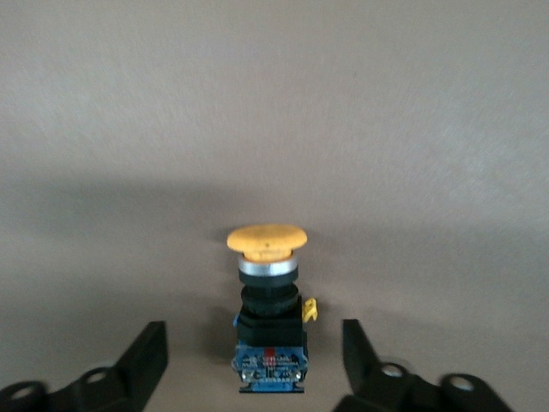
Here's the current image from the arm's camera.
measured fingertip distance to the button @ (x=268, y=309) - 16 millimetres
